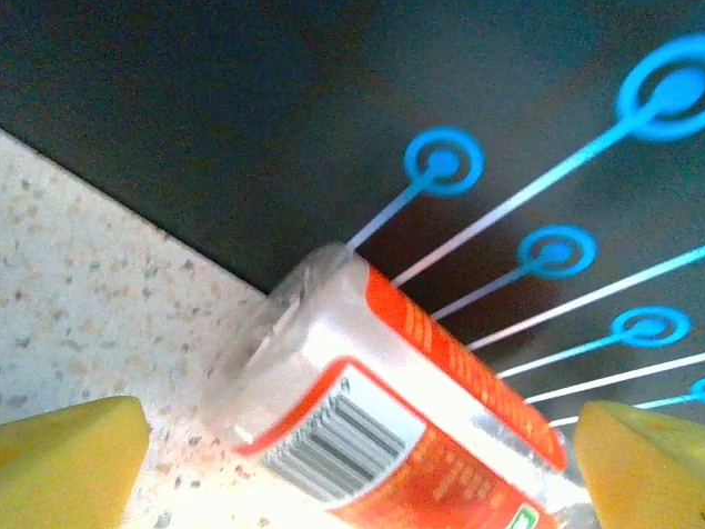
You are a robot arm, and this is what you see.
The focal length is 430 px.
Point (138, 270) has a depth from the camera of 135 mm.
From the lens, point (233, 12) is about 84 mm away.
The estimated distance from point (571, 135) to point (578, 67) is 13 mm.
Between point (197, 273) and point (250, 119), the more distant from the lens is point (197, 273).
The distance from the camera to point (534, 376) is 146 mm.
